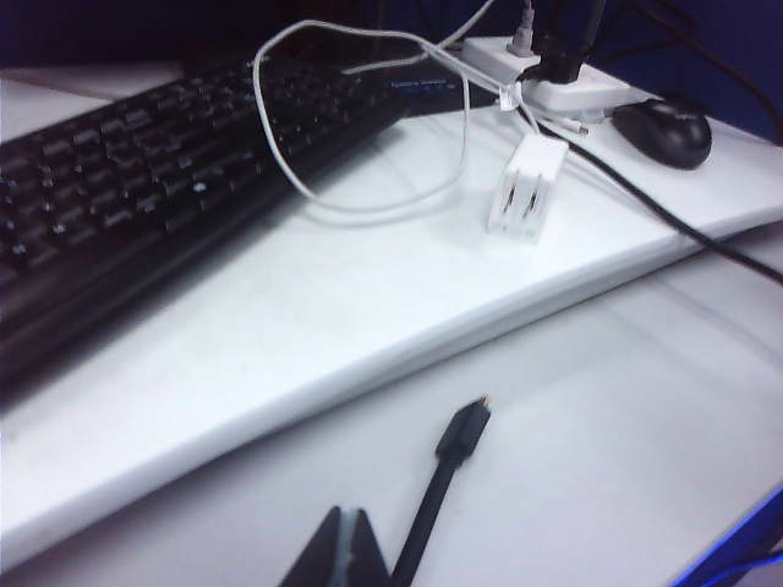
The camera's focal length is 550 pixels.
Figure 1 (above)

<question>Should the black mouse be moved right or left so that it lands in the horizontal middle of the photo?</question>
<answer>left</answer>
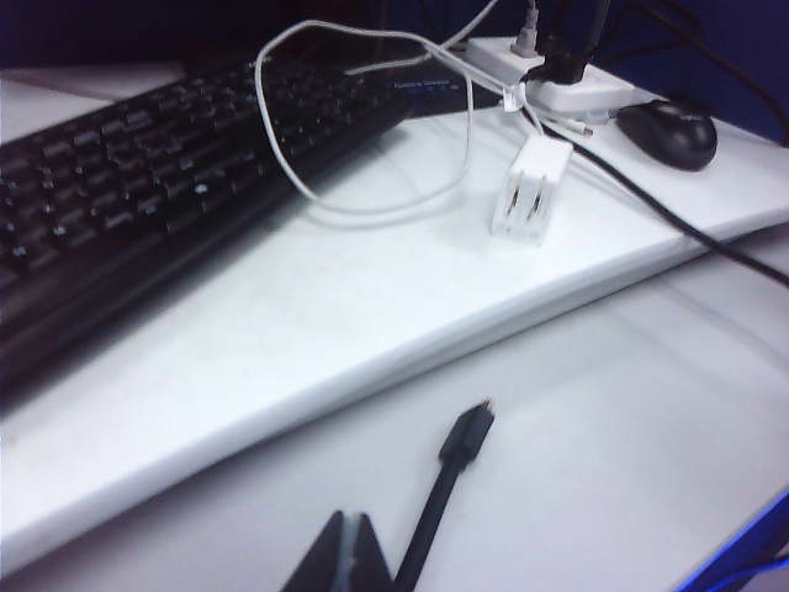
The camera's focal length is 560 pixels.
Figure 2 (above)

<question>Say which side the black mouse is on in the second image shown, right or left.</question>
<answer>right</answer>
